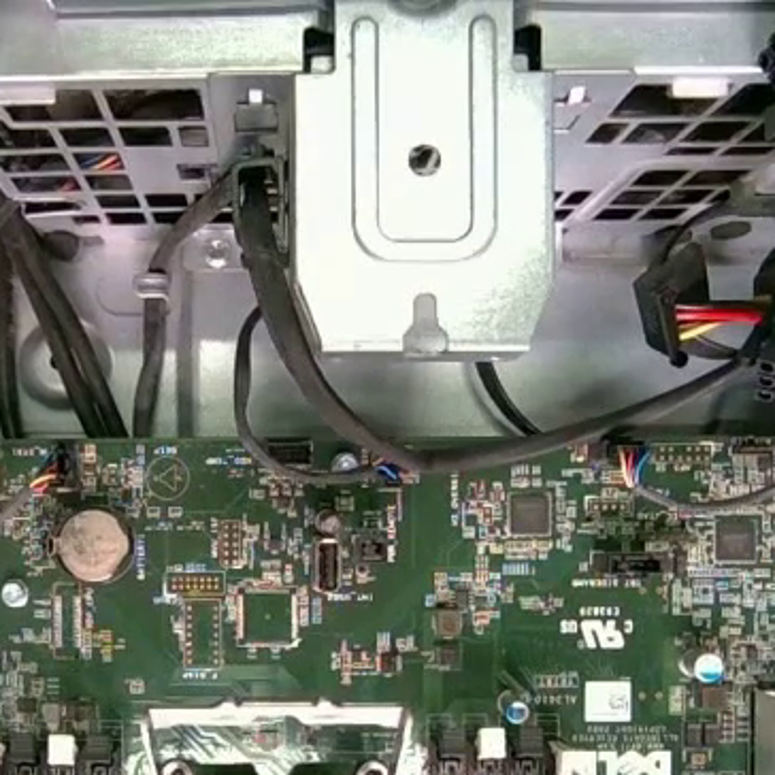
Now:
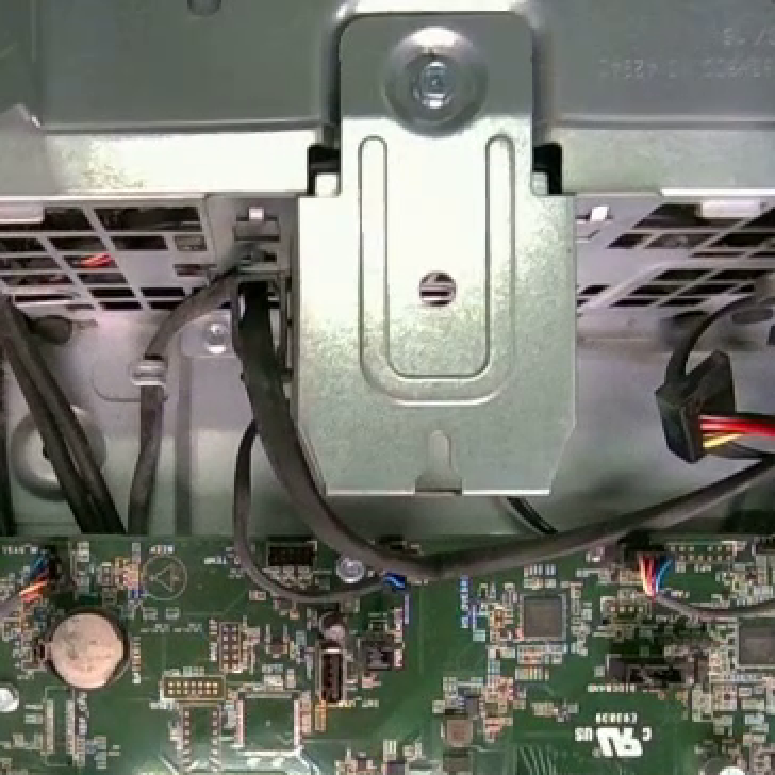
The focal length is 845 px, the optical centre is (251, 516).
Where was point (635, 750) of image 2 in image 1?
[617, 642]
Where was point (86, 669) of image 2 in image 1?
[92, 563]
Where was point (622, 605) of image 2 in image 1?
[605, 504]
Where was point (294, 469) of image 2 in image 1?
[291, 336]
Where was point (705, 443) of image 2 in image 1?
[681, 335]
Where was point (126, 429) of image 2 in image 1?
[130, 342]
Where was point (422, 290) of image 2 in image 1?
[411, 161]
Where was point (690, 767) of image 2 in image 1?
[670, 658]
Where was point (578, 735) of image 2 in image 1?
[563, 628]
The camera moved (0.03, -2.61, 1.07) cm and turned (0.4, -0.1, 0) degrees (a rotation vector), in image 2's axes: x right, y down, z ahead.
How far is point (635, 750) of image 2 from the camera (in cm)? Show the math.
Same point in image 1: (617, 642)
Lens distortion: small
With the camera's turn undone = (617, 642) rotated by (-0.4, 0.1, 0) degrees = (619, 648)
Parallax in y = 648 - 750 = -102 px
Pixels from centre = 648 - 516 = 132 px
Depth = (focal length × move down - pixels from centre × move ahead) / parallax = (845 × (-2.61) - 132 × 1.07) / (-102) = (-2205.45 - 141.24) / (-102) = -2346.69 / (-102) = 23.0 cm
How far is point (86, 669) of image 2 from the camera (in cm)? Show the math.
Same point in image 1: (92, 563)
Lens distortion: small
With the camera's turn undone = (92, 563) rotated by (-0.4, 0.1, 0) degrees = (93, 569)
Parallax in y = 569 - 669 = -100 px
Pixels from centre = 569 - 516 = 53 px
Depth = (focal length × move down - pixels from centre × move ahead) / parallax = (845 × (-2.61) - 53 × 1.07) / (-100) = (-2205.45 - 56.71) / (-100) = -2262.16 / (-100) = 22.6 cm
